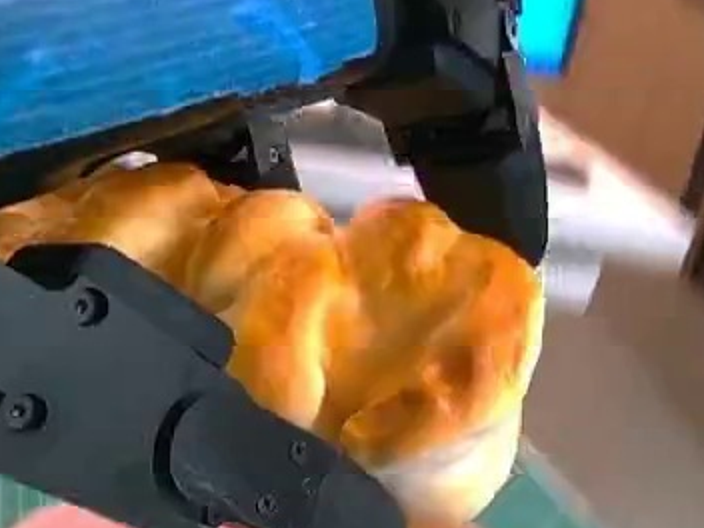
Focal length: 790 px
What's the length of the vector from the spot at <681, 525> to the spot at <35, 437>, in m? Roughly 1.87 m.
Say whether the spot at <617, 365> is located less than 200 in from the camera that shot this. Yes.
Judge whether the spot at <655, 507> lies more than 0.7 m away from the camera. Yes.
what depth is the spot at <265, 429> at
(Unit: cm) Roughly 11 cm.
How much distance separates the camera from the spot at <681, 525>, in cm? Roughly 169 cm.
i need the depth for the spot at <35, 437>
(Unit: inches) Roughly 3 in.
